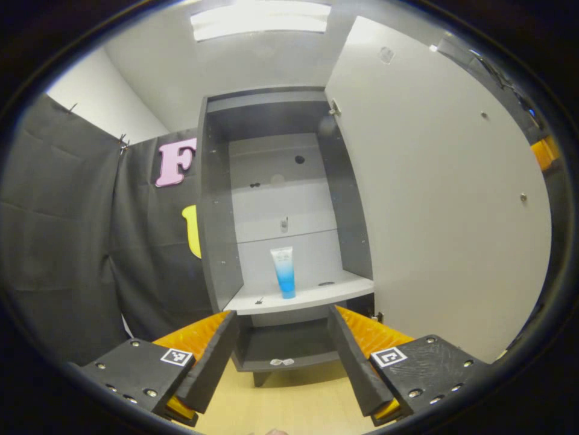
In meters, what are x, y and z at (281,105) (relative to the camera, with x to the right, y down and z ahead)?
(-0.020, -0.388, 0.496)

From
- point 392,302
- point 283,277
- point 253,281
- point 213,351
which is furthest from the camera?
point 253,281

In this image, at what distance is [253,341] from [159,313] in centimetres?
66.3

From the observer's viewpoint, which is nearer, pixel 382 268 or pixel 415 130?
pixel 415 130

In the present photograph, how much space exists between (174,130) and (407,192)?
3320 mm

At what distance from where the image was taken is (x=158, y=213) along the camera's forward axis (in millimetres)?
895

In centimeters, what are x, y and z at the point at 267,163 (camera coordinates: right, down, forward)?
(-8.9, -25.2, 76.1)

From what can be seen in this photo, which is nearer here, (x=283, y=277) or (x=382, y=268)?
(x=382, y=268)

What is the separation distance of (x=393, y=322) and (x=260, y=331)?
0.47 meters

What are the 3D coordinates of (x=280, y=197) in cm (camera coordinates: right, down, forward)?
(-3.3, -8.5, 73.2)

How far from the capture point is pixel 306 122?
65.7 centimetres

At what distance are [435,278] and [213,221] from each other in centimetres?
48.2

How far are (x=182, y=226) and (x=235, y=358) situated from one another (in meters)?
0.79

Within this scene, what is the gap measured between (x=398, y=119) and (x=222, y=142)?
0.62m

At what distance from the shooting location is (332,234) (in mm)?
712

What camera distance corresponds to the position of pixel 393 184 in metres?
0.30

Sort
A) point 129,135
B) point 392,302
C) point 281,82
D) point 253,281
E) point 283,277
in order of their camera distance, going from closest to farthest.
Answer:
point 392,302
point 283,277
point 253,281
point 129,135
point 281,82

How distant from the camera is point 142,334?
67.3 cm

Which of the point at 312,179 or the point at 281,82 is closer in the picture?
the point at 312,179

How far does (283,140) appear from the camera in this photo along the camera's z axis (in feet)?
2.59

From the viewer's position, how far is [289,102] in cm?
48.2

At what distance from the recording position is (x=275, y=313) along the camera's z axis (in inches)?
24.44

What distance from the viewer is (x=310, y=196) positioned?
74.0cm
